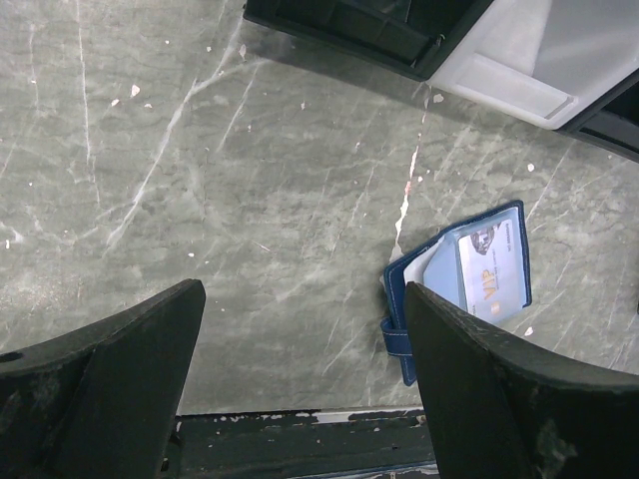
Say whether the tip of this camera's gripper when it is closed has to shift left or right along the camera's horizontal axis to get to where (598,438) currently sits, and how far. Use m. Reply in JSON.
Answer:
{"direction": "right", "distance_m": 0.035}

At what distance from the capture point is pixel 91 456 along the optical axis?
7.7 cm

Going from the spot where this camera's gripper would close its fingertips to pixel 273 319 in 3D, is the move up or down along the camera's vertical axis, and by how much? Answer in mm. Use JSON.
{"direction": "down", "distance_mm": 37}

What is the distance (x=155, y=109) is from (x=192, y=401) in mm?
197

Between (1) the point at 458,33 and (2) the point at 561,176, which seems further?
(2) the point at 561,176

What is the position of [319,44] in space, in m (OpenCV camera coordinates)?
(0.000, -0.127, 0.250)

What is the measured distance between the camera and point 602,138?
304 mm

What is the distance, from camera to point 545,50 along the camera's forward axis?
0.983 ft

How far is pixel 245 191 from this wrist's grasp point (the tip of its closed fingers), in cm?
12.8

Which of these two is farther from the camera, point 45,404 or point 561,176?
point 561,176

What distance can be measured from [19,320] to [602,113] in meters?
0.411

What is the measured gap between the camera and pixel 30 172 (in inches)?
8.38

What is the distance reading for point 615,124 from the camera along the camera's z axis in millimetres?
293

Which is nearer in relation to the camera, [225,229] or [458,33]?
[458,33]

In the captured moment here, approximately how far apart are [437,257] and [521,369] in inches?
9.31

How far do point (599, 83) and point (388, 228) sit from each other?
0.557 feet

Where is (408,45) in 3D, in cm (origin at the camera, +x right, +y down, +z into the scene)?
(5.3, -11.6, 22.9)

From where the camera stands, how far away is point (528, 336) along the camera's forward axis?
1.247 ft

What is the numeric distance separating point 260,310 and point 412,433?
196 mm

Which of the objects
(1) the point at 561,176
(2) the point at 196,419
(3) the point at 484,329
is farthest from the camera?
(1) the point at 561,176

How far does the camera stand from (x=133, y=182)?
0.759ft

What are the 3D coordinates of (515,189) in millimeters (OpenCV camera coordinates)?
(169, -45, 333)

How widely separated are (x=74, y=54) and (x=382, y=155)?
0.645 feet

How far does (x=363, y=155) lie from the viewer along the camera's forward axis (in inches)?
10.94

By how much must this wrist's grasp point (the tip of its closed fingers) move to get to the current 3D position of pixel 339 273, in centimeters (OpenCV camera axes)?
(1.5, 0.5, 14.4)

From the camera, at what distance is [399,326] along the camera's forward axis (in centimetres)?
28.2

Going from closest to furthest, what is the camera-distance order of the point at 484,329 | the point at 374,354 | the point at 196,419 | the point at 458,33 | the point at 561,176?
the point at 484,329
the point at 458,33
the point at 196,419
the point at 374,354
the point at 561,176
